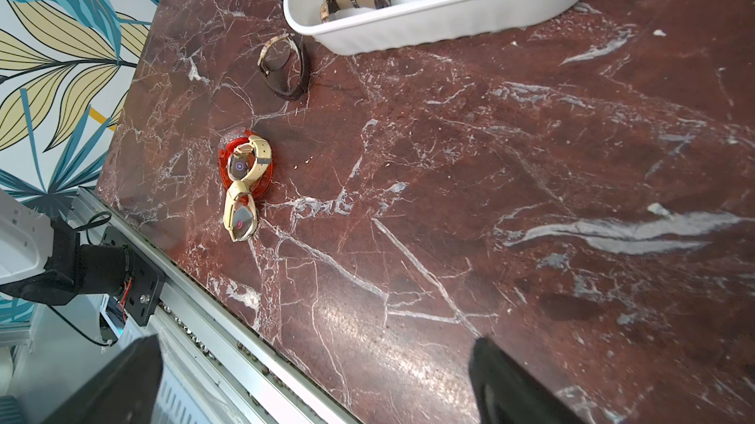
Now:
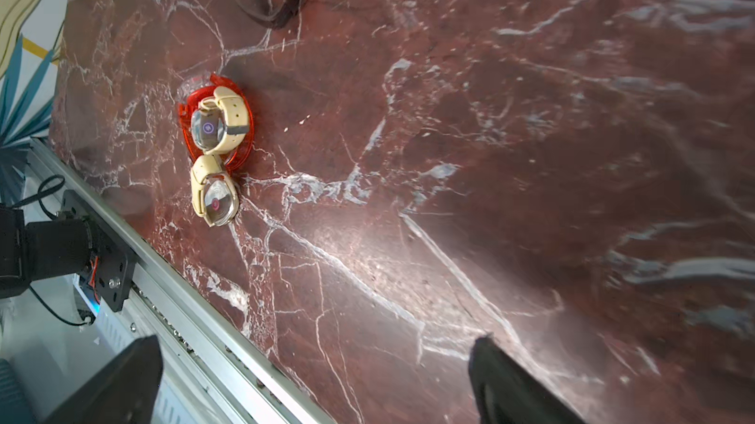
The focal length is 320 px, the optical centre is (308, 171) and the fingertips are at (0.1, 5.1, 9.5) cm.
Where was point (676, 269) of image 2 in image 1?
[528, 234]
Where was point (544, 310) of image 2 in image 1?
[461, 272]
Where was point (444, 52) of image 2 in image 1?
[397, 114]
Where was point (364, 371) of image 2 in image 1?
[346, 340]
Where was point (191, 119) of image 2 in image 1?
[228, 160]
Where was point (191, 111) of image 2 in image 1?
[228, 154]
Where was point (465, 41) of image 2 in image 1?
[409, 108]
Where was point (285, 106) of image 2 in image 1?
[296, 151]
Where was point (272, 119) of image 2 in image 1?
[286, 160]
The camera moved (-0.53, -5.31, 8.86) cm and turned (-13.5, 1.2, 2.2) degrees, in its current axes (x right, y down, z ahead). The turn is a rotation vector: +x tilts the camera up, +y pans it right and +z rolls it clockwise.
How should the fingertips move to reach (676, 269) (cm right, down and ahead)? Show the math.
Same point in image 1: (528, 234)
Lens distortion: small
With the camera's turn undone = (528, 234) rotated by (13.5, -1.2, -2.2) degrees = (516, 149)
Disparity in x = 516 - 676 = -160 px
Pixels from centre = 516 - 308 = 208 px
Depth = (focal length × move right - pixels from centre × move ahead) / disparity = (320 × (-0.53) - 208 × 8.86) / (-160) = (-169.6 - 1842.88) / (-160) = -2012.48 / (-160) = 12.6 cm
Right of the camera ≈ 14.6 cm
Down from the camera ≈ 3.6 cm
Offset = (right, down, depth) - fingertips = (14.6, 3.6, 12.6) - (0.1, 5.1, 9.5) = (14.5, -1.5, 3.1) cm
Is that point where the fingertips would close? no
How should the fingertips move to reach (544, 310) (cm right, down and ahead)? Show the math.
Same point in image 1: (461, 272)
Lens distortion: small
With the camera's turn undone = (461, 272) rotated by (13.5, -1.2, -2.2) degrees = (449, 188)
Disparity in y = 188 - 310 = -122 px
Pixels from centre = 188 - 171 = 17 px
Depth = (focal length × move down - pixels from centre × move ahead) / disparity = (320 × (-5.31) - 17 × 8.86) / (-122) = (-1699.2 - 150.62) / (-122) = -1849.82 / (-122) = 15.2 cm
Right of the camera ≈ 11.2 cm
Down from the camera ≈ 6.2 cm
Offset = (right, down, depth) - fingertips = (11.2, 6.2, 15.2) - (0.1, 5.1, 9.5) = (11.1, 1.1, 5.7) cm
Is that point where the fingertips would close? no
